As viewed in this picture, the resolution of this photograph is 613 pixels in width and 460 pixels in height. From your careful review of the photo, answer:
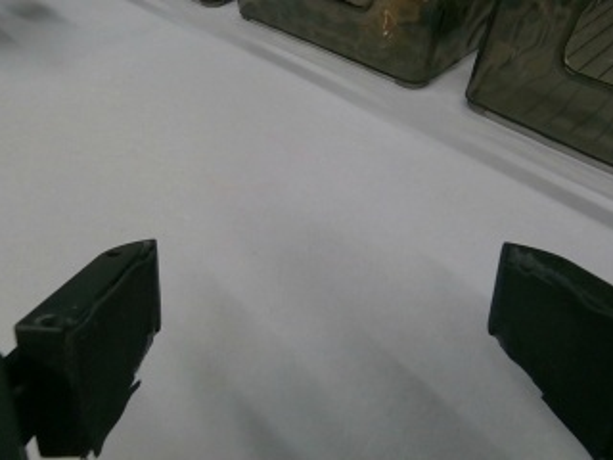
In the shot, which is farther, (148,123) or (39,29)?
(39,29)

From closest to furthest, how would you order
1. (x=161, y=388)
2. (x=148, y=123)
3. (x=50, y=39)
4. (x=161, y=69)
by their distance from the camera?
1. (x=161, y=388)
2. (x=148, y=123)
3. (x=161, y=69)
4. (x=50, y=39)

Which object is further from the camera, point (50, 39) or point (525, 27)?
point (50, 39)

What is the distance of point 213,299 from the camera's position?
137 millimetres

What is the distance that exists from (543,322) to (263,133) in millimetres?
147

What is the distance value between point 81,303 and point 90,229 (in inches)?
4.26

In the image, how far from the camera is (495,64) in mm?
187

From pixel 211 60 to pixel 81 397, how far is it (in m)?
0.226

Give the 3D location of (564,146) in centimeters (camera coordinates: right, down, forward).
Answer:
(11.2, -3.6, 18.7)

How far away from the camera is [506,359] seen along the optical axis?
124mm

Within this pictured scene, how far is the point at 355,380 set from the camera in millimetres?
119

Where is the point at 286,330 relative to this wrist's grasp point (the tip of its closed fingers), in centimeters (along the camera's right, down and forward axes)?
(-0.9, 2.5, 1.7)

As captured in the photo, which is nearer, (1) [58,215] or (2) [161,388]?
(2) [161,388]

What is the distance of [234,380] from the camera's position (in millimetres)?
119

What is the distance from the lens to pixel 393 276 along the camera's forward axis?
14.3 cm

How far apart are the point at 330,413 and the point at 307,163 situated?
0.342 ft

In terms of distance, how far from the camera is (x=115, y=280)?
0.236ft

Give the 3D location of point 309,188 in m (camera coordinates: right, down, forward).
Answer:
(0.001, -0.017, 0.172)

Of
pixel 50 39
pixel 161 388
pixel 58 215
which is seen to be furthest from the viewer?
pixel 50 39

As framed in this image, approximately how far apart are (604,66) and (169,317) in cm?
25.4

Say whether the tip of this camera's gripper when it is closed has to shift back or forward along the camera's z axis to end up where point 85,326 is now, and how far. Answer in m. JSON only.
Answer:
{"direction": "back", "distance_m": 0.053}

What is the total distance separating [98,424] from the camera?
2.47 inches

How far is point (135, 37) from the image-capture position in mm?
269

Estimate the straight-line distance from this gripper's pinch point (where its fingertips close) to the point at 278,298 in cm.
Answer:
3.2

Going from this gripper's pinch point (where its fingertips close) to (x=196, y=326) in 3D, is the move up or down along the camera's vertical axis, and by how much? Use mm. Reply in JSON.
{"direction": "down", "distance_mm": 24}

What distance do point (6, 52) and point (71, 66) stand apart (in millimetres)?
57

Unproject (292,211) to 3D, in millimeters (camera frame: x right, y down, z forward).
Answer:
(-6, -7, 163)
